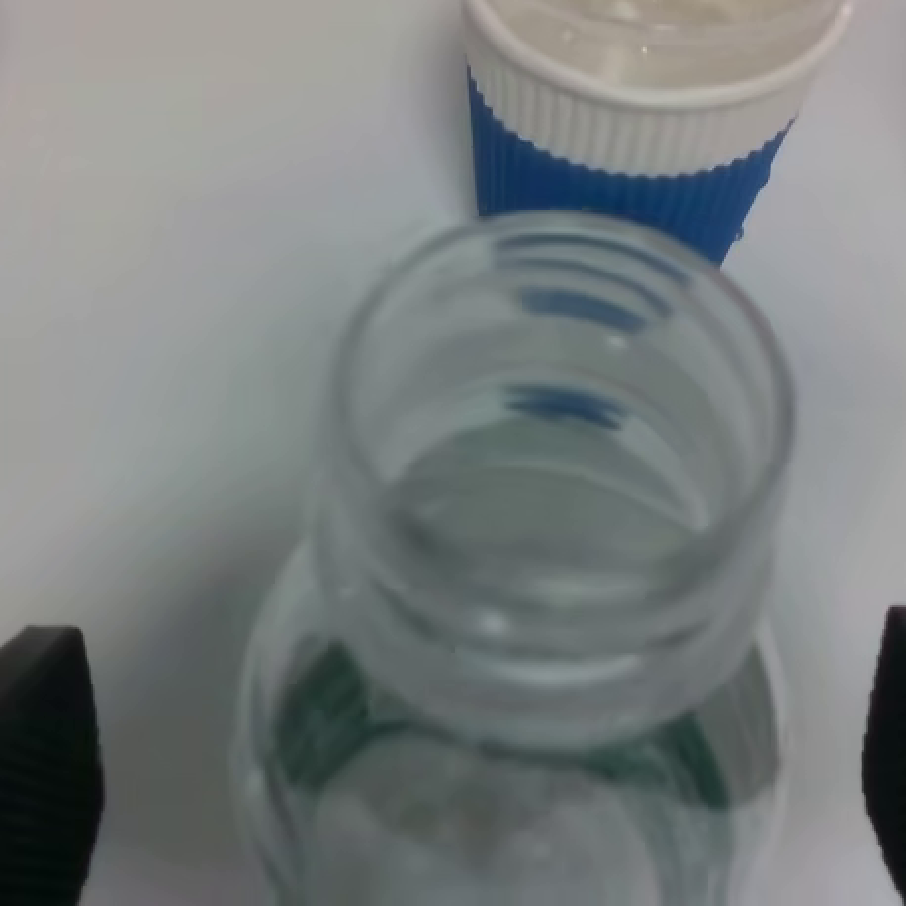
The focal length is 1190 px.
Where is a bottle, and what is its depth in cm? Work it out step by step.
Position in the image: (509, 693)
Edge pixels: (296, 555), (771, 567)
Size in the image = sqrt((771 - 296)^2 + (567 - 555)^2) = 475 px
True size ≈ 9.9 cm
Distance = focal length * true size / size in the image = 1190 * 9.9 / 475 = 24.8 cm
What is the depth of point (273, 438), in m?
0.264
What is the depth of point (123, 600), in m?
0.240
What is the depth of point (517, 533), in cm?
25.2
